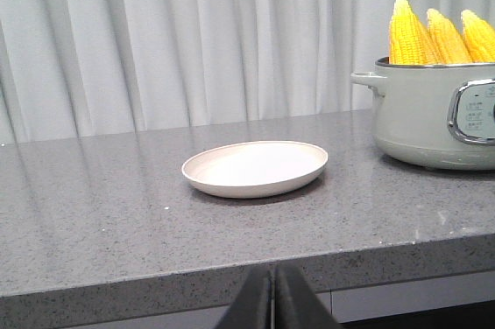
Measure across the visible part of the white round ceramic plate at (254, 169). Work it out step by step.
Real span ≈ 18.6 cm
Edge pixels: (186, 177), (326, 161)
Span in pixels = √((326 - 186)² + (177 - 161)²) = 141 px
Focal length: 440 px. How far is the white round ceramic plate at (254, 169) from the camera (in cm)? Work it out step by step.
Distance from the camera = focal length · real span / span in pixels = 440 · 18.6 / 141 = 58.0 cm
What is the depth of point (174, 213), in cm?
50.8
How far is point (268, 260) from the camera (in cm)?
38.9
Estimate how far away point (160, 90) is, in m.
0.947
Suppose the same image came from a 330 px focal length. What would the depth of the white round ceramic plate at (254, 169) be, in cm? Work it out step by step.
Distance from the camera = focal length · real span / span in pixels = 330 · 18.6 / 141 = 43.5 cm
